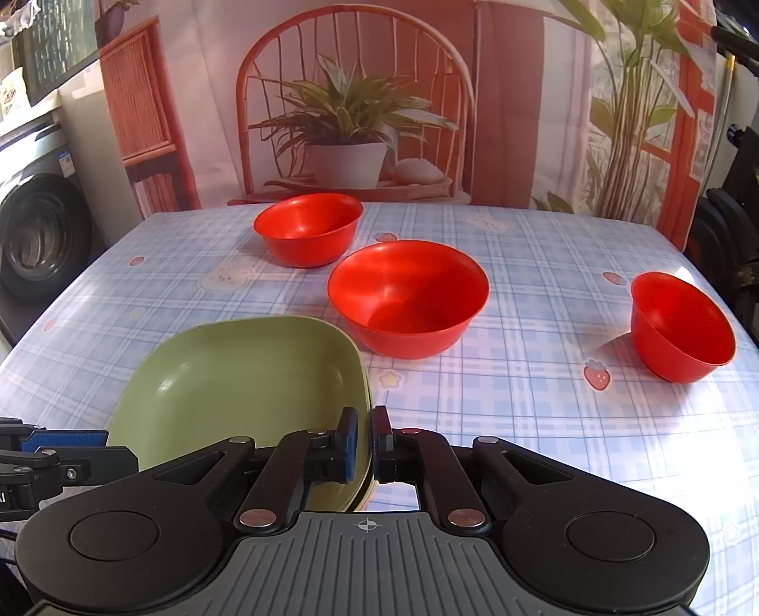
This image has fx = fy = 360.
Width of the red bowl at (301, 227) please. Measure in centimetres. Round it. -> 9
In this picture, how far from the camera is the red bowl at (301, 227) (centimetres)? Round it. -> 41
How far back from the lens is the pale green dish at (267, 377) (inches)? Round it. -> 8
